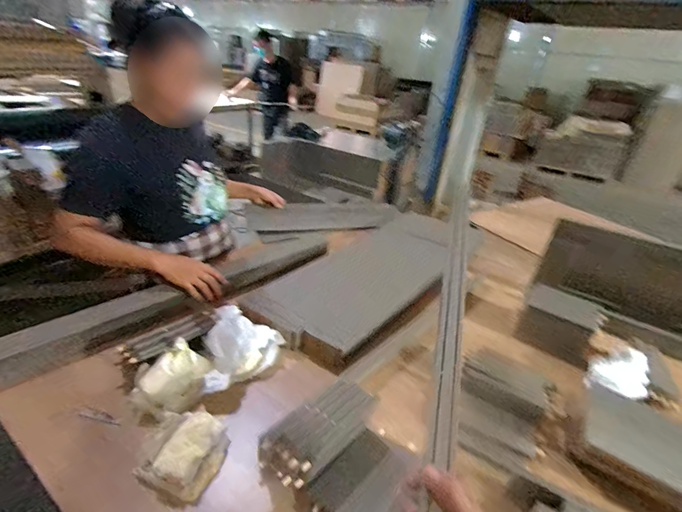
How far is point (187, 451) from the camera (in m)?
0.556
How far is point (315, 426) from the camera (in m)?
0.531
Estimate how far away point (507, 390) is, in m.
0.695
